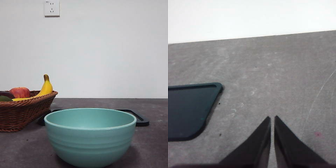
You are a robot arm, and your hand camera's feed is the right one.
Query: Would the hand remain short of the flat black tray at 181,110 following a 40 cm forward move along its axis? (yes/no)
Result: No.
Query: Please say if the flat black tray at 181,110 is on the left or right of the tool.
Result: Left!
